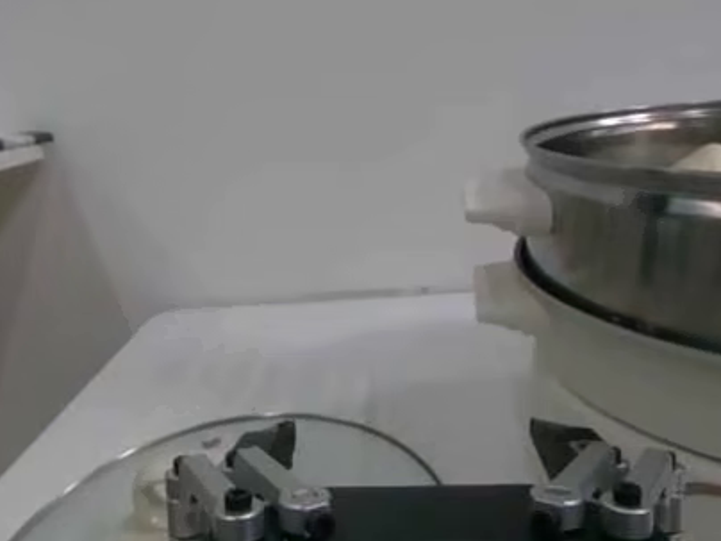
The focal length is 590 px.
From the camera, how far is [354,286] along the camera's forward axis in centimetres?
70.9

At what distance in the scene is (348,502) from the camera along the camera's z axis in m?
0.159

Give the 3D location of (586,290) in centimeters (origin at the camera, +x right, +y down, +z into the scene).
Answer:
(11.1, 1.0, 28.2)

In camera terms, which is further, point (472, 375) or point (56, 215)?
point (56, 215)

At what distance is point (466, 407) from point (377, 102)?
34.2 centimetres

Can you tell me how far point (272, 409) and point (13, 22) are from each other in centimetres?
49.6

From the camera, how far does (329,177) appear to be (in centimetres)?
66.7

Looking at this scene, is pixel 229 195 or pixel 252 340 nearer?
pixel 252 340

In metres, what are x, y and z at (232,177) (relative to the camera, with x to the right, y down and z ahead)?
(-0.144, -0.104, 0.675)

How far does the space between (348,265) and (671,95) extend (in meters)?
0.396

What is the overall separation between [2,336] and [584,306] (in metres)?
0.747

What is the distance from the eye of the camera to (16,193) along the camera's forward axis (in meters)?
0.697

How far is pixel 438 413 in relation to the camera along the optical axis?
467mm

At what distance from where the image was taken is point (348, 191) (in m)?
0.671

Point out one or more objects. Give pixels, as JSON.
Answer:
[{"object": "glass lid", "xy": [102, 534]}]

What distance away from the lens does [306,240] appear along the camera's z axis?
0.694 meters

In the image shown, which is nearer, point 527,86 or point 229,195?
point 527,86

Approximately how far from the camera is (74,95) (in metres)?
0.656
